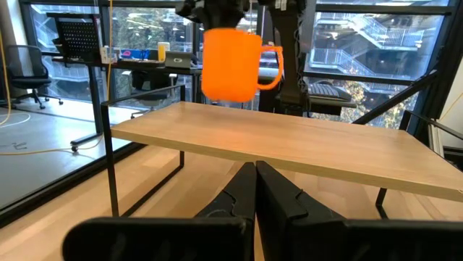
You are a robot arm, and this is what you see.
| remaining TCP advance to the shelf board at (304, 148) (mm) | 158 |
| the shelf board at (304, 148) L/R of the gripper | right |
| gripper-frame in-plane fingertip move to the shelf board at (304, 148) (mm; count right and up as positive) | 73, -56 |
